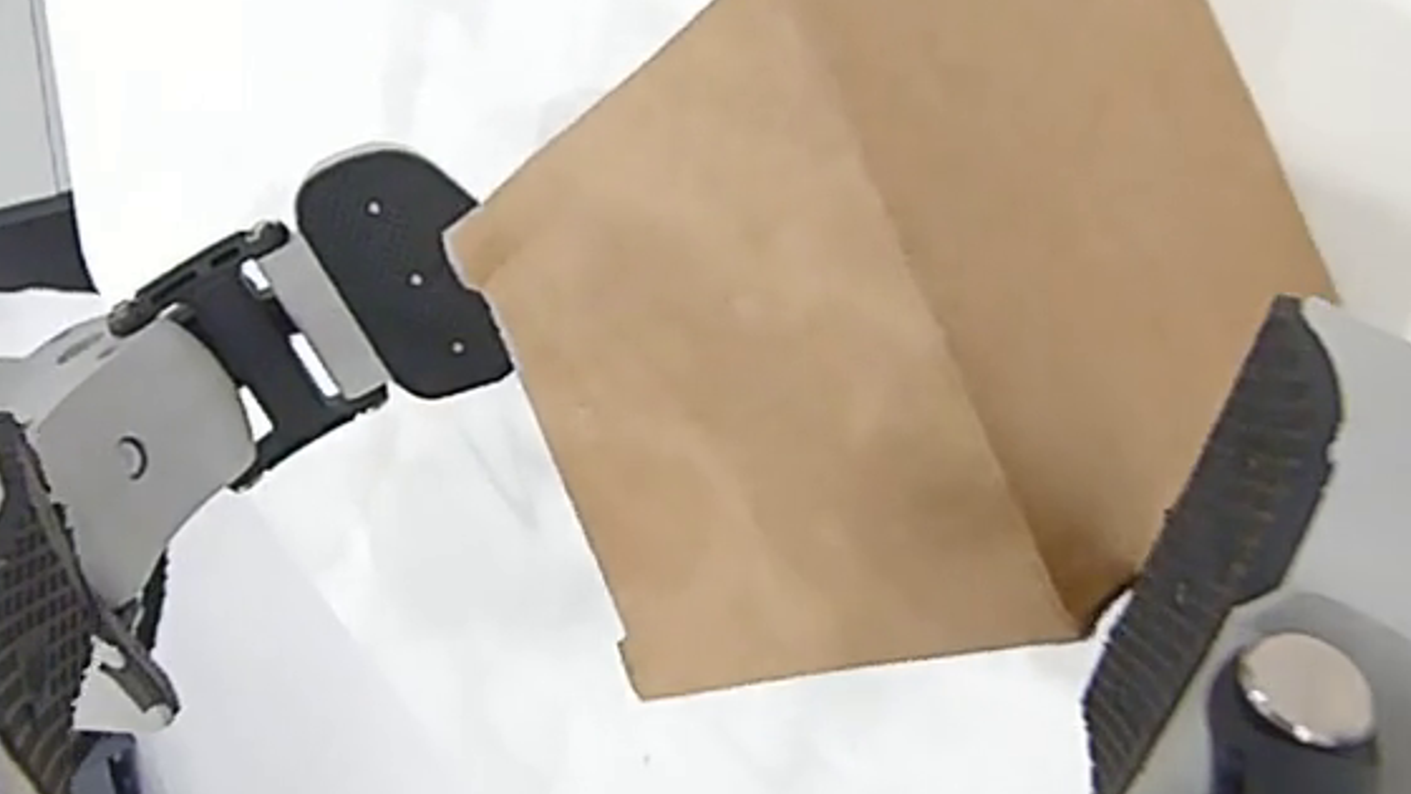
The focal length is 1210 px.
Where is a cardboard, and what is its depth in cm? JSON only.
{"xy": [888, 306], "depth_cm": 13.6}
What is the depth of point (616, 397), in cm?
16.8
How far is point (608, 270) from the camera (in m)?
0.161
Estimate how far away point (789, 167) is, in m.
0.138
